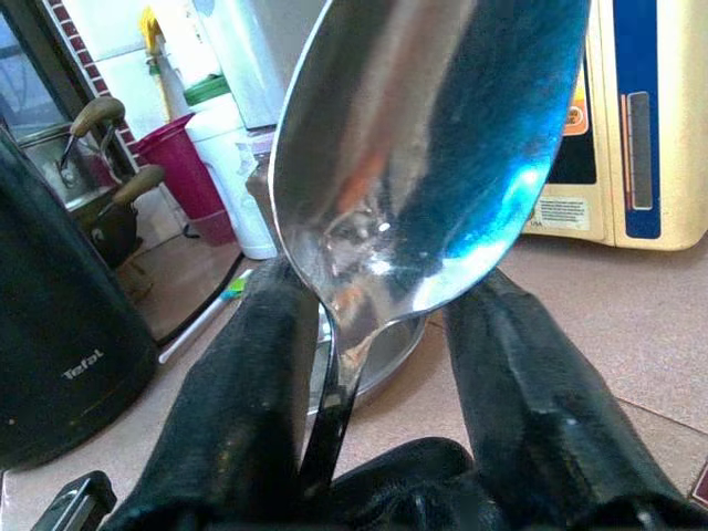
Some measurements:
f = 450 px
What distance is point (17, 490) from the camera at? 30.8 cm
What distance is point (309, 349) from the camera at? 8.1 cm
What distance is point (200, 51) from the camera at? 42.5 cm
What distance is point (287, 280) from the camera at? 8.5 cm
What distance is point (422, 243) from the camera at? 9.0 cm
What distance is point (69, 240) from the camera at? 31.4 cm
